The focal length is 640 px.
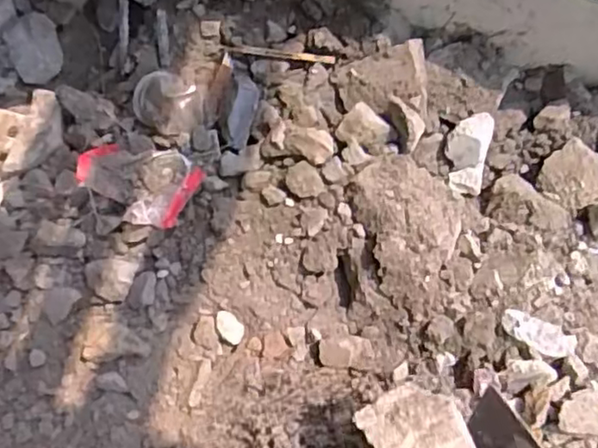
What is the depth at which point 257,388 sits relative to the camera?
27.54 inches

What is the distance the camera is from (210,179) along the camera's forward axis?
760 mm

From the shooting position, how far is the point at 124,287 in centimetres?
74.8

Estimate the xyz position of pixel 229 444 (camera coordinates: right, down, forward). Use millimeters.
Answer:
(-71, 226, 653)

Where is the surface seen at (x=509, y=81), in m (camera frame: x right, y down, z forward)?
(0.278, -0.188, 0.839)

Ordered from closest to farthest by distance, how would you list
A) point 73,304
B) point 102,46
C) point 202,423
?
1. point 202,423
2. point 73,304
3. point 102,46

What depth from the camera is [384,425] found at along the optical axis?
0.50m

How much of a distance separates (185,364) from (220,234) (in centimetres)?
15.9

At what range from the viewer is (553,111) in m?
0.81

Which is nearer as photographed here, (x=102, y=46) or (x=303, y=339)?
(x=303, y=339)

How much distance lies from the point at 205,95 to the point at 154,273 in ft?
0.77

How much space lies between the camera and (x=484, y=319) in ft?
2.13

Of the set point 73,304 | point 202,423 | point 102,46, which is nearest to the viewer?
point 202,423

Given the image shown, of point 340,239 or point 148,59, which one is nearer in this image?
point 340,239

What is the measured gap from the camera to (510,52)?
2.720ft

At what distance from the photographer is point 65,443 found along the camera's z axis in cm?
70.5

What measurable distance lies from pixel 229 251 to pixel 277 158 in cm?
12.5

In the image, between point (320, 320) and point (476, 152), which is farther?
point (476, 152)

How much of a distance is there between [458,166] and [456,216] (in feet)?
0.47

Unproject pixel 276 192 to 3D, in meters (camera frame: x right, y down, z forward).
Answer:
(-0.027, -0.037, 0.755)

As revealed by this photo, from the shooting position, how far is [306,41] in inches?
32.74

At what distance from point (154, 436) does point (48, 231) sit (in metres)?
0.26

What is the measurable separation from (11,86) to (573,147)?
77.4 centimetres
